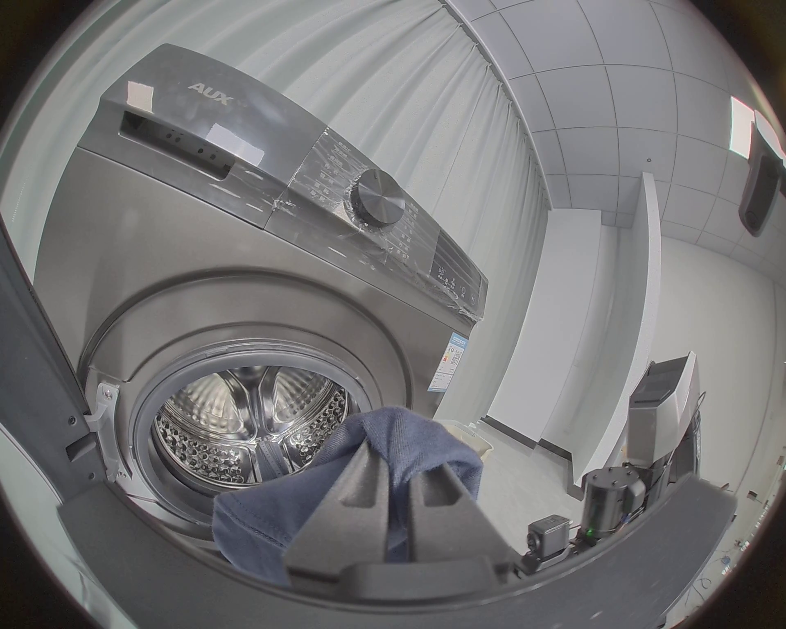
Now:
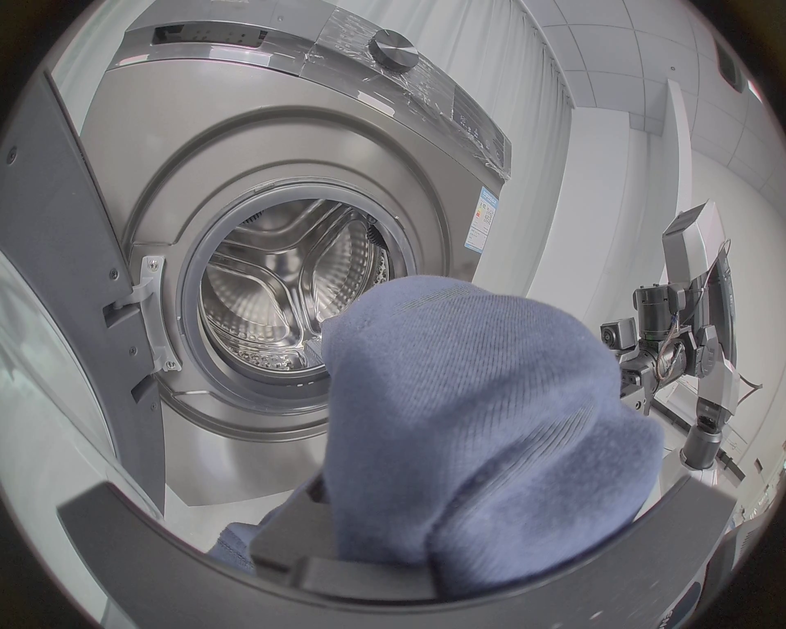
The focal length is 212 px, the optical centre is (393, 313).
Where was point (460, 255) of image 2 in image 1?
[422, 399]
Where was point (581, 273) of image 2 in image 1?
[551, 369]
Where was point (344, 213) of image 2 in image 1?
hidden
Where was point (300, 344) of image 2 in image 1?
[252, 440]
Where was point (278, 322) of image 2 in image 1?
[233, 416]
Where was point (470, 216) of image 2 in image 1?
[435, 363]
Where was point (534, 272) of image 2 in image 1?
[504, 368]
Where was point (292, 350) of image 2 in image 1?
[244, 445]
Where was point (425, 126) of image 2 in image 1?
[400, 285]
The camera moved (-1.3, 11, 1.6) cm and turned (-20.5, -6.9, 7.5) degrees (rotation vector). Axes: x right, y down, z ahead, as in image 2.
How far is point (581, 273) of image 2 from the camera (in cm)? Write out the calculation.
Same point in image 1: (551, 369)
Lens distortion: too large to triangulate
Depth by eye ≈ 169.2 cm
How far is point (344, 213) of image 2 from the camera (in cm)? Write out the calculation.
Same point in image 1: hidden, so can't triangulate
Depth by eye ≈ 50.2 cm
